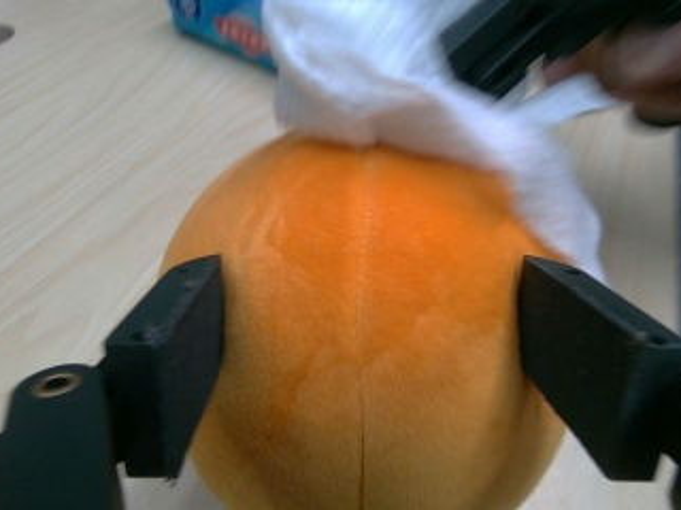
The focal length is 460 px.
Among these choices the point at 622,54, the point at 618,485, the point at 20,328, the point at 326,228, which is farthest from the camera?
the point at 20,328

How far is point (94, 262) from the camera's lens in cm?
21.5

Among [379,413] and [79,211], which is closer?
[379,413]

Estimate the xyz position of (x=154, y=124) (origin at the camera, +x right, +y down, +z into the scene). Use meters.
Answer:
(-0.119, -0.084, 0.290)

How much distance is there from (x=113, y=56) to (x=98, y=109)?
7.5 cm

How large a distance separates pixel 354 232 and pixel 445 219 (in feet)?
0.060

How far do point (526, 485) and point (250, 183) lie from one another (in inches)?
3.30

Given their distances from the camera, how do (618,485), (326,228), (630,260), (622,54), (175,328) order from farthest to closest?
1. (630,260)
2. (618,485)
3. (622,54)
4. (326,228)
5. (175,328)

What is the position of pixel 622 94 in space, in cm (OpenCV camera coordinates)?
(10.4, -5.9, 17.1)

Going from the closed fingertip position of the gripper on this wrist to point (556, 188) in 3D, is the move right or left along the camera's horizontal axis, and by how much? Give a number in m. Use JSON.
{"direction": "right", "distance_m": 0.046}

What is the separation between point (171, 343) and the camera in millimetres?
64

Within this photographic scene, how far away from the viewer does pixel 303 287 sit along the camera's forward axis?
8.5 cm

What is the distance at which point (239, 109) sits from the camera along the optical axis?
30.4cm

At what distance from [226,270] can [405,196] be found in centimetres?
3.8

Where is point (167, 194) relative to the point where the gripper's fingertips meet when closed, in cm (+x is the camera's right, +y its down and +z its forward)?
(-10.2, -3.9, 13.5)

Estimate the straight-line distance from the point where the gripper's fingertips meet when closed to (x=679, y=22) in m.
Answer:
0.106

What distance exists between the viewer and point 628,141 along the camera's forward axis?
294 millimetres

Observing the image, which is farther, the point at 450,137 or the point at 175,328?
the point at 450,137

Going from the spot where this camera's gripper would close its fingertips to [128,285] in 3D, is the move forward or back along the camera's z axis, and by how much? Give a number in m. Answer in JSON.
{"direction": "forward", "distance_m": 0.094}

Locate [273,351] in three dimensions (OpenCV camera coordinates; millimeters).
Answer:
(-12, 18, 84)

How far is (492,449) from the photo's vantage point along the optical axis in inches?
3.36

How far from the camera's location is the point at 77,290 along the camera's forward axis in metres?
0.204

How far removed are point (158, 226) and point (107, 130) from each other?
3.87 inches

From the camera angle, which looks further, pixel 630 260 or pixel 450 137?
pixel 630 260

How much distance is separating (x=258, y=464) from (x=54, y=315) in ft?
0.513

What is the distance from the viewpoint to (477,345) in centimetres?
8.6

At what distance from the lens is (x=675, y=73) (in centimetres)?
13.5
